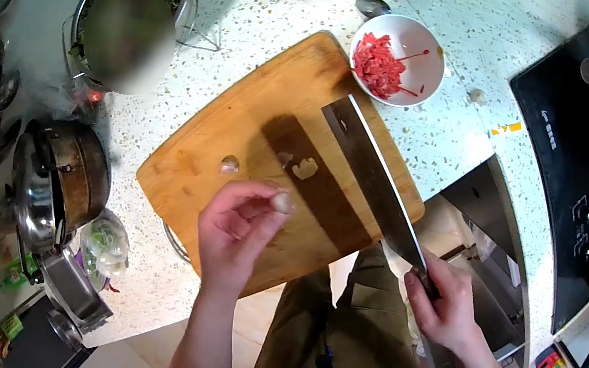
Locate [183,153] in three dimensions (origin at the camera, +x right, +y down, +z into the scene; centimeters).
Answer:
(-17.4, -4.7, 37.2)

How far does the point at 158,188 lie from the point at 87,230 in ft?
0.747

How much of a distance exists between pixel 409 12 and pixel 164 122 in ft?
1.376

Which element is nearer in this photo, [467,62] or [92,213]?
[467,62]

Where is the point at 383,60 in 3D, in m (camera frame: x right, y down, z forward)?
(0.109, -0.156, 0.281)

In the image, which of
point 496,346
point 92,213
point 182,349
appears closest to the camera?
point 182,349

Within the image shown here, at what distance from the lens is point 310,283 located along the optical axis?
2.522 feet

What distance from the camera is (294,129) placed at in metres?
0.335

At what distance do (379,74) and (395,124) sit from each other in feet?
0.241

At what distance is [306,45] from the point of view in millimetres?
301

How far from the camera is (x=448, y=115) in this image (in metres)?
0.305

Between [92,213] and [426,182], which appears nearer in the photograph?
[426,182]

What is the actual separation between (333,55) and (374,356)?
0.544 m

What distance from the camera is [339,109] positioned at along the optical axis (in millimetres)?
315

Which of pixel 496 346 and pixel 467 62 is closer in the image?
pixel 467 62

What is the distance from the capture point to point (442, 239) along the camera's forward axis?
1.121 metres

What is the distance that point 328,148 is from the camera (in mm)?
331

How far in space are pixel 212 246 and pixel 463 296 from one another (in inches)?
10.24

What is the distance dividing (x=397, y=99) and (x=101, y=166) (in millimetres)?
537

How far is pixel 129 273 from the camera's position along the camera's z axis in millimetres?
500

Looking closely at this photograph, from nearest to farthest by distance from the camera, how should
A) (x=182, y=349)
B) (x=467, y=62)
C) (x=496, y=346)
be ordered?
(x=182, y=349)
(x=467, y=62)
(x=496, y=346)

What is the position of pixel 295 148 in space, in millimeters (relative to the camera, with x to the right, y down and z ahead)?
(2, -47, 340)

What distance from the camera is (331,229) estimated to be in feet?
1.175
